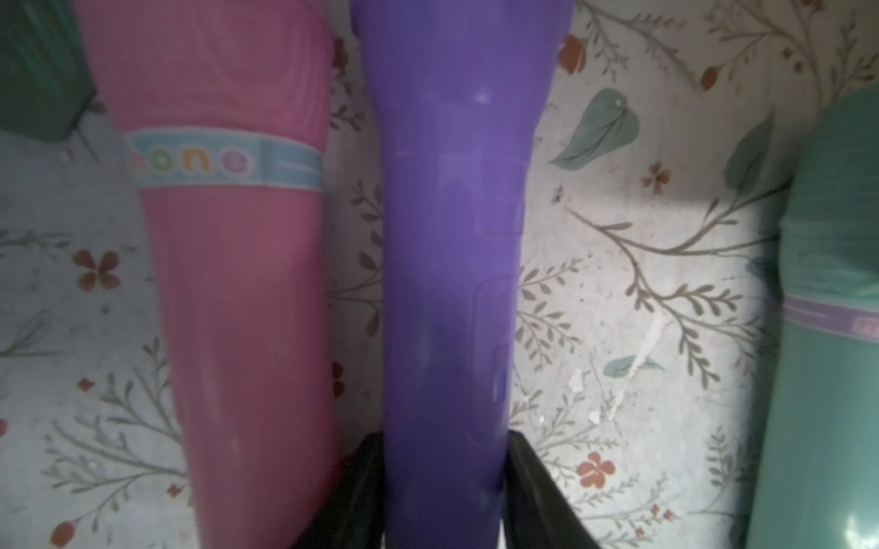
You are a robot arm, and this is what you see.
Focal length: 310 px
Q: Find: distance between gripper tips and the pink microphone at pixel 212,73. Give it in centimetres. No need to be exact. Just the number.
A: 10
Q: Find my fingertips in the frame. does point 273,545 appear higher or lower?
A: lower
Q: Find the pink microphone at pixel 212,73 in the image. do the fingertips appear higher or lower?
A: lower
